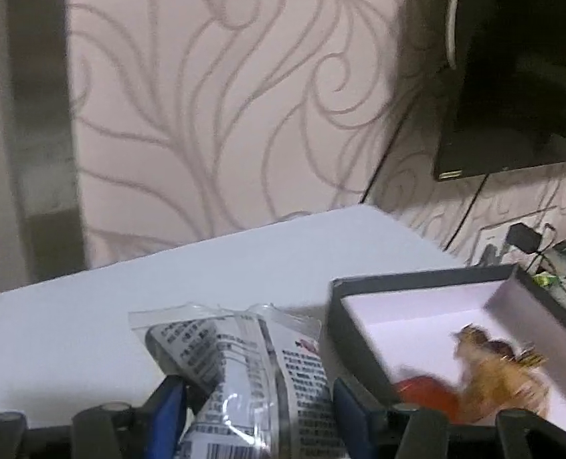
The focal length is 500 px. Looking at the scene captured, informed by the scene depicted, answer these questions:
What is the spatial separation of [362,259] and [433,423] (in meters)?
0.341

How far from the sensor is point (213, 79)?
0.492 m

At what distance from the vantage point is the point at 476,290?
14.35 inches

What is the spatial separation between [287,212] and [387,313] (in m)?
0.305

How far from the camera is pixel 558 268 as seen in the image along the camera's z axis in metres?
1.137

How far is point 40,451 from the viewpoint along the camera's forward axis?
8.1 centimetres

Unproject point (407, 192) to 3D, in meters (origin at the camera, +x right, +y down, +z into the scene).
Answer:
(0.190, -0.058, 0.739)

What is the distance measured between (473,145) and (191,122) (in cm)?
38.4

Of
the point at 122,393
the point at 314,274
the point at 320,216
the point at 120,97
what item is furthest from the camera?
the point at 320,216

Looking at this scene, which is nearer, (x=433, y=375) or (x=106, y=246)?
(x=433, y=375)

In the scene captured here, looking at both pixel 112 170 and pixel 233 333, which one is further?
pixel 112 170

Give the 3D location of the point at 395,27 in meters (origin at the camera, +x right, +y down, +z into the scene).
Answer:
(0.144, -0.259, 0.585)

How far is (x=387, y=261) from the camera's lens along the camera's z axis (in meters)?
0.431

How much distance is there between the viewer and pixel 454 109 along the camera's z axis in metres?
0.589

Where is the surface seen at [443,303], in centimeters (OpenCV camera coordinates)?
(12.2, 5.4, 35.7)

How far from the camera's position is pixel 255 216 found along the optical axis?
60.3 centimetres

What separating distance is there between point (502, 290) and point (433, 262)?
79mm

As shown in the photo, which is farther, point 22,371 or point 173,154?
point 173,154

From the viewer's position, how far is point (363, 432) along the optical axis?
0.344 ft

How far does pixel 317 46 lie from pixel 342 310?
0.354 metres

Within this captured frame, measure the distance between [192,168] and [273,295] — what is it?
0.216 metres

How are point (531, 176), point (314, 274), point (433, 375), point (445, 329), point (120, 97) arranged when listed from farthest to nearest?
point (531, 176) > point (120, 97) > point (314, 274) > point (445, 329) > point (433, 375)

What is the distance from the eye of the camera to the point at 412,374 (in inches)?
11.86
